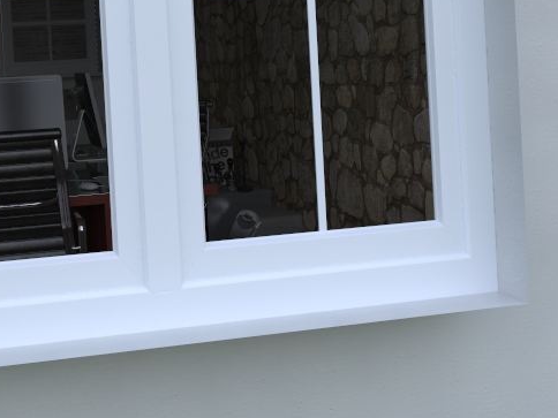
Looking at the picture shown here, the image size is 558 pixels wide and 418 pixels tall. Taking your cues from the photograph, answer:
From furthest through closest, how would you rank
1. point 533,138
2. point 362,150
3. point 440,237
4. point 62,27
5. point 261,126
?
point 62,27, point 261,126, point 362,150, point 533,138, point 440,237

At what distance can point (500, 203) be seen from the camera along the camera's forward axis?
2336 millimetres

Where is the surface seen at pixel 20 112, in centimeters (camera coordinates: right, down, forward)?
(-111, -41, 429)

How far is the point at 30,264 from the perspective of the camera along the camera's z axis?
6.81 ft

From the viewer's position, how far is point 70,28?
784 cm

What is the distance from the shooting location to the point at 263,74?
6141mm

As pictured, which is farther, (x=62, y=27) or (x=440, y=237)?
(x=62, y=27)

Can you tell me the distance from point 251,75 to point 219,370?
4170 millimetres

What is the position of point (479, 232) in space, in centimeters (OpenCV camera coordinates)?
(45, 5, 236)

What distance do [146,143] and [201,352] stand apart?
1.71ft

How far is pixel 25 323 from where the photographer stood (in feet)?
6.78

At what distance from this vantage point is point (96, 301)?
2107 mm

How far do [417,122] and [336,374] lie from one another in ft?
6.43

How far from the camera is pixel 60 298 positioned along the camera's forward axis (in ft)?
6.85

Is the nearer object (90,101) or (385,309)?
(385,309)

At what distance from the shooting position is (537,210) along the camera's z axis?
8.40ft

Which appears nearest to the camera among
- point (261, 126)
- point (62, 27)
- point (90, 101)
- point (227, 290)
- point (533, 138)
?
point (227, 290)

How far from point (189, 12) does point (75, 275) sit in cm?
60

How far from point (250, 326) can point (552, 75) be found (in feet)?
3.25

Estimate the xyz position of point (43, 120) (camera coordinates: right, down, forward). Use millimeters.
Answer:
(-1011, -375, 4312)

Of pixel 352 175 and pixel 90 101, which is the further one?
pixel 90 101

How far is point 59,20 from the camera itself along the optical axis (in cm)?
780

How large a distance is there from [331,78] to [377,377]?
2813 mm
